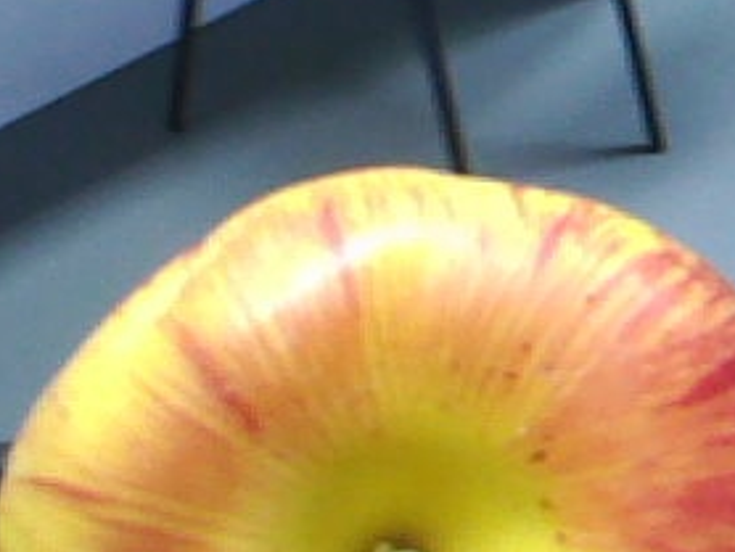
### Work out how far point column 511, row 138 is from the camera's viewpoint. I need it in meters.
1.74

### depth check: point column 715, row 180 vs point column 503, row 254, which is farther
point column 715, row 180

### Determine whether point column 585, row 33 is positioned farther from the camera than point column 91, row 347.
Yes.

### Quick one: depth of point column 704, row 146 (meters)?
1.72

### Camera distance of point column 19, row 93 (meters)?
1.74

